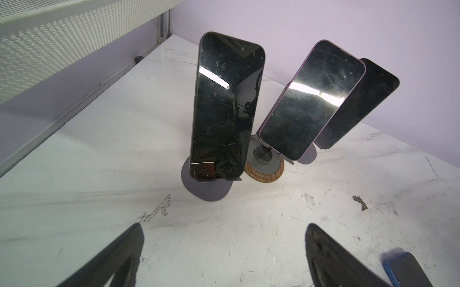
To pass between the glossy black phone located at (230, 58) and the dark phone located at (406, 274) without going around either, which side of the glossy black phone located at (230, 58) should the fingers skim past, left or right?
right
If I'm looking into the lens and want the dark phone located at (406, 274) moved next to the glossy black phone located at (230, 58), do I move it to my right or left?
right
